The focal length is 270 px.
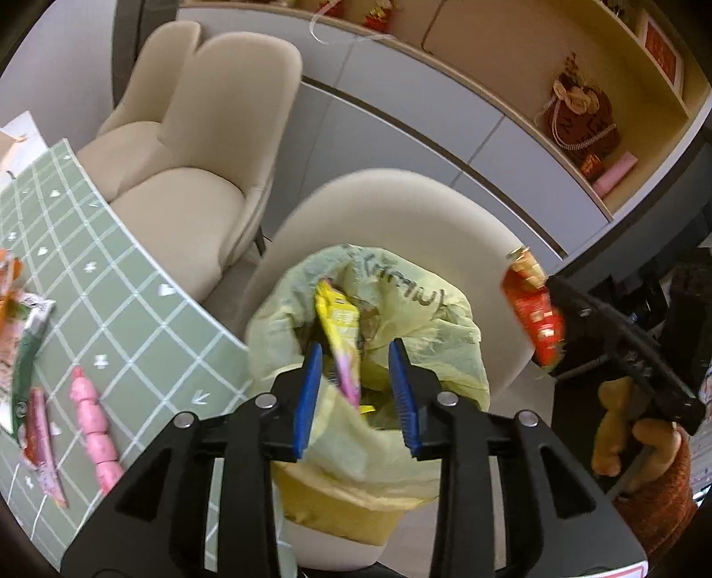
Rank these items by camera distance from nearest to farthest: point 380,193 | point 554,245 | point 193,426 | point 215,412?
point 193,426, point 215,412, point 380,193, point 554,245

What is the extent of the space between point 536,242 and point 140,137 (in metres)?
1.437

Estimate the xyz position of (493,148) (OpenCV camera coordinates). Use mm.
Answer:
(354, -341, 562)

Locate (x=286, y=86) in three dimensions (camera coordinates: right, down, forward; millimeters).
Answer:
(-158, -469, 509)

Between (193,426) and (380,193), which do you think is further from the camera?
(380,193)

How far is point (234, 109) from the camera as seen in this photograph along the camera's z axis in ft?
1.870

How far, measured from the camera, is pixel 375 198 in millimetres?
260

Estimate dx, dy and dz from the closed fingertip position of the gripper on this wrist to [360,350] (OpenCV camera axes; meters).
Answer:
(0.008, 0.035, 0.153)

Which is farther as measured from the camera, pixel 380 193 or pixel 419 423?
pixel 380 193

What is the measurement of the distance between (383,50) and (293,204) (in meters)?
0.658

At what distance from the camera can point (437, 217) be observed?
0.271 metres

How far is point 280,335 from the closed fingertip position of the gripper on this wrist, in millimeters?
59

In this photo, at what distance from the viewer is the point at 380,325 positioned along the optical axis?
28.4cm

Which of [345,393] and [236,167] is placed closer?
[345,393]

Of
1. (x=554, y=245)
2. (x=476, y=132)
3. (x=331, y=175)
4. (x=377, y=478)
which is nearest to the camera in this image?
(x=377, y=478)

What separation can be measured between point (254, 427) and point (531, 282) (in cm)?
17.5

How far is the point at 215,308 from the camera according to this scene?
963mm

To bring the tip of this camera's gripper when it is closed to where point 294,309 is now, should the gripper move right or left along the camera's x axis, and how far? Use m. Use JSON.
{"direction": "left", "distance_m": 0.041}

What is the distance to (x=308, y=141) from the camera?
0.776m

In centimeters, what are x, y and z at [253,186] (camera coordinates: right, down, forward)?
(-26.1, -25.5, 65.5)

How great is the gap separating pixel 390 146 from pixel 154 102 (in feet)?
3.168

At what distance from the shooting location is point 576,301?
140mm

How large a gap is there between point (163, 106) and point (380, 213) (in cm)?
108.2

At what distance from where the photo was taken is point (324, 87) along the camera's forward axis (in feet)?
2.054

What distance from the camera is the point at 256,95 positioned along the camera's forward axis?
1.756ft

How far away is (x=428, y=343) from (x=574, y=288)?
158mm

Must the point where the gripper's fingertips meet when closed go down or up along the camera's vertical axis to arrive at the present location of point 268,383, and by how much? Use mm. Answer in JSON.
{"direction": "down", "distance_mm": 26}
